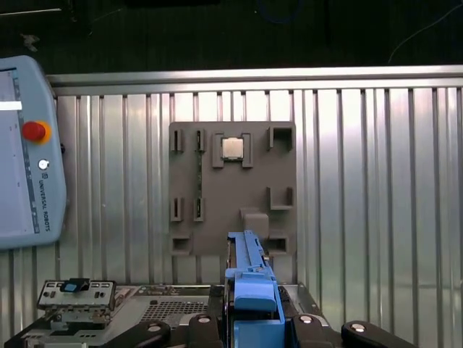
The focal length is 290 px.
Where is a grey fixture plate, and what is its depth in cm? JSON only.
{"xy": [231, 196], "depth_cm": 46.3}
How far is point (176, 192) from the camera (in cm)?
46.5
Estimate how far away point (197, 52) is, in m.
1.288
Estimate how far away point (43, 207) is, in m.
0.438
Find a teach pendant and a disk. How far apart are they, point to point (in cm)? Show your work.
Teach pendant: pixel (26, 153), depth ~ 44.0 cm
Disk: pixel (249, 267), depth ~ 15.7 cm
Difference across the image ~ 34.0 cm
Depth difference = 44.0 - 15.7 = 28.3 cm
Distance = sqrt(difference across the image**2 + depth difference**2) = sqrt(34.0**2 + 28.3**2) = 44.2 cm
